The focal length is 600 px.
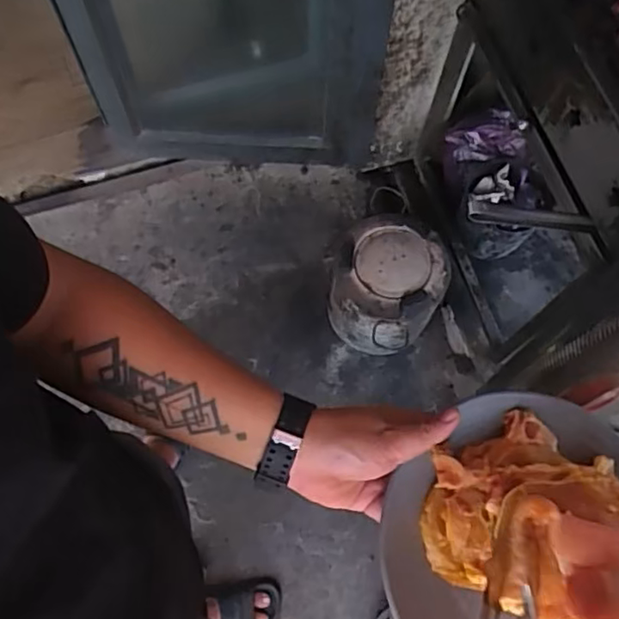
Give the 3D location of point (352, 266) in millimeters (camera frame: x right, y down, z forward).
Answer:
(105, -105, 1493)

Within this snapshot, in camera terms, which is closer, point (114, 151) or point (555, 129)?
point (555, 129)

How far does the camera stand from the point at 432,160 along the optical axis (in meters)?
1.743

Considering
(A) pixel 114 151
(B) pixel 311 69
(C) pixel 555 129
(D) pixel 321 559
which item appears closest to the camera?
(C) pixel 555 129

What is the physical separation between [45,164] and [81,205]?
30.0cm

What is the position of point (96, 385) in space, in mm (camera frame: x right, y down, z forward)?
(-158, 57, 448)

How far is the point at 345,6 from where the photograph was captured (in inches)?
55.58

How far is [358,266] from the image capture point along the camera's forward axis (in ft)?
4.845

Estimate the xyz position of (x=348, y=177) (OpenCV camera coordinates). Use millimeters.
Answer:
(124, -417, 1904)

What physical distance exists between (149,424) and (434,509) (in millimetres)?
234

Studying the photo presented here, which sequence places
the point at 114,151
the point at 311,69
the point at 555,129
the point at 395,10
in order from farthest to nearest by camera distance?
1. the point at 114,151
2. the point at 311,69
3. the point at 395,10
4. the point at 555,129

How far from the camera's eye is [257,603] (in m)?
1.442

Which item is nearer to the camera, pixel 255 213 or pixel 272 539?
pixel 272 539

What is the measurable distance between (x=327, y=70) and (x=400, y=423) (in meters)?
1.333

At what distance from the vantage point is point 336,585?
1.485 meters

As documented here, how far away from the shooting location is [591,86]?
93.0 centimetres

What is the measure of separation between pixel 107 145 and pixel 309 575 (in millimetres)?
1367

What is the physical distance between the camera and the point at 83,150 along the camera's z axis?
1.892m

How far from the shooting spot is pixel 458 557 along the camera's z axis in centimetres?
46.6

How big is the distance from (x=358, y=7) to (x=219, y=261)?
2.547 ft

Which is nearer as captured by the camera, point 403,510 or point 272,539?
point 403,510

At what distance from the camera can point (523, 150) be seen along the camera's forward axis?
5.351ft

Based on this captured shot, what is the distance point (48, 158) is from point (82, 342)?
171.2cm
